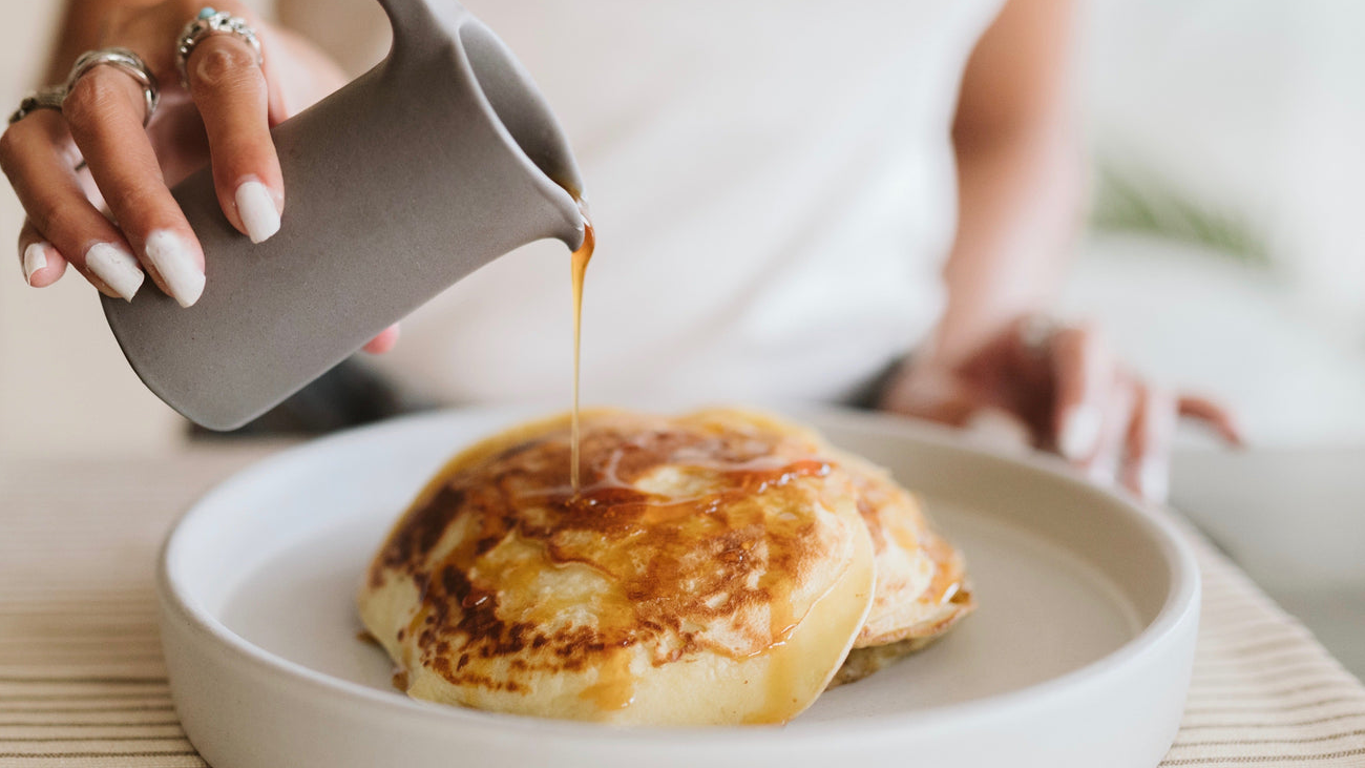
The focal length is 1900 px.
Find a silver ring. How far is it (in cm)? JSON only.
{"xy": [126, 66], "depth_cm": 45.8}
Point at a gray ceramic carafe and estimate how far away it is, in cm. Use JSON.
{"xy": [362, 214], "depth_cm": 40.9}
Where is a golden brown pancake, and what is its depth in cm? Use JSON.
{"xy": [628, 574], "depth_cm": 42.7}
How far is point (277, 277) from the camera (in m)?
0.415
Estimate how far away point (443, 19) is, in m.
0.392
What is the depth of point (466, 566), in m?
0.449
